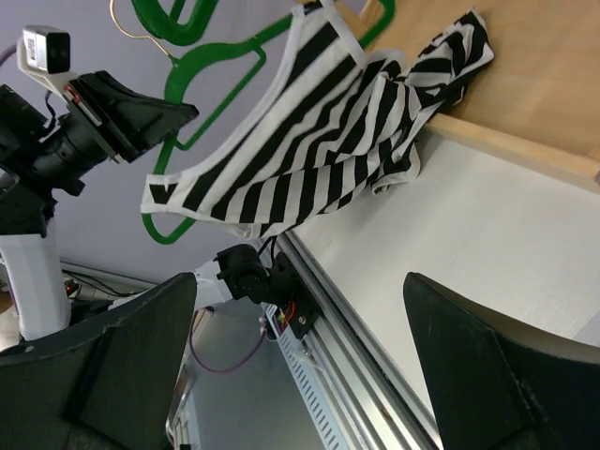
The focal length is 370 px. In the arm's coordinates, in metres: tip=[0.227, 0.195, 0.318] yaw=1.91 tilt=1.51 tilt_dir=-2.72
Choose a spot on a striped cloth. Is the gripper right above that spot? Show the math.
Striped cloth: at (330, 133)
Spot straight below the gripper: (583, 377)
Error right in the image ~ -0.129 m
Error up in the image ~ 0.305 m
Image right, in the arm's axes = (cos(yaw), sin(yaw)) = (cos(1.91), sin(1.91)) = (-0.333, 0.943)
Image up, in the arm's axes = (-sin(yaw), cos(yaw)) = (-0.943, -0.333)
Move = error right * image right + error up * image up = -0.129 * (-0.333, 0.943) + 0.305 * (-0.943, -0.333) = (-0.245, -0.223) m
Goal = tip + move = (0.227, 0.195) + (-0.245, -0.223) = (-0.018, -0.028) m
Length of the move = sqrt((-0.245)**2 + (-0.223)**2) = 0.331 m
Lined up (within 0.02 m)? 0.331 >= 0.02, so no
